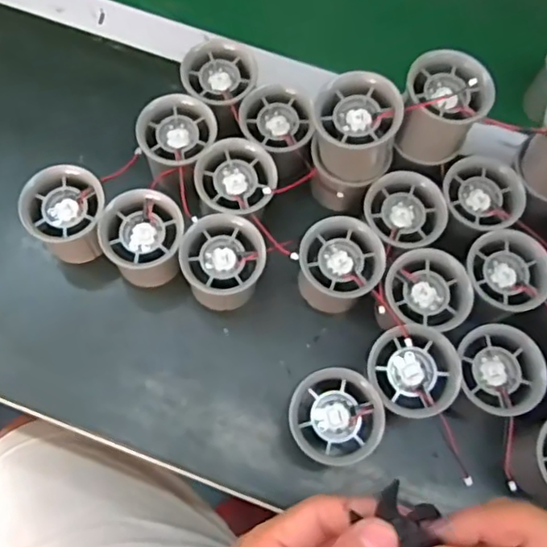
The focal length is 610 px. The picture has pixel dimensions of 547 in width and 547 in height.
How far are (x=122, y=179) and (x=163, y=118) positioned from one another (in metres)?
0.058

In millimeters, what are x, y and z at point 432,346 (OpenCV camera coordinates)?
(101, 46, 394)

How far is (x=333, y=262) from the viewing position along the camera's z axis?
16.47 inches

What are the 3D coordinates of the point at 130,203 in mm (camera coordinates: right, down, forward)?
(-98, -48, 412)

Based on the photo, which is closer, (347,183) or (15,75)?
(347,183)

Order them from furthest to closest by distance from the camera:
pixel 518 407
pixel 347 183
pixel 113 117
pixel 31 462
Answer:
pixel 31 462 > pixel 113 117 > pixel 347 183 > pixel 518 407

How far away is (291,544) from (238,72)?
327 mm

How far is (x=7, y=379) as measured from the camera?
42.3 cm

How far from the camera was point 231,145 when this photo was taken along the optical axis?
0.422 metres

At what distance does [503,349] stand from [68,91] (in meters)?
0.389

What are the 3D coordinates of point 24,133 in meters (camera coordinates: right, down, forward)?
(-0.201, -0.113, 0.484)

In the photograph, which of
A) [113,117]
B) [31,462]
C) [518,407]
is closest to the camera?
[518,407]

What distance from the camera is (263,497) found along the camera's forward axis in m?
0.410

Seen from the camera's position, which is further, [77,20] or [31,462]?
[31,462]

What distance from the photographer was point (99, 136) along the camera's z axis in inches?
19.12

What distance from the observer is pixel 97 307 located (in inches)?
17.29

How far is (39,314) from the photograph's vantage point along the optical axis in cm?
43.6

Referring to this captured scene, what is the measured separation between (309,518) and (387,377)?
0.126 meters

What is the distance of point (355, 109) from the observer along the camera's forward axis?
1.314ft

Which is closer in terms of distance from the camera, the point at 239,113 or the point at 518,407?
the point at 518,407

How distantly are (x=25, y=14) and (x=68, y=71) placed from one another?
70mm

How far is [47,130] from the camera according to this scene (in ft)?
1.593

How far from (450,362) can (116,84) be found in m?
0.341
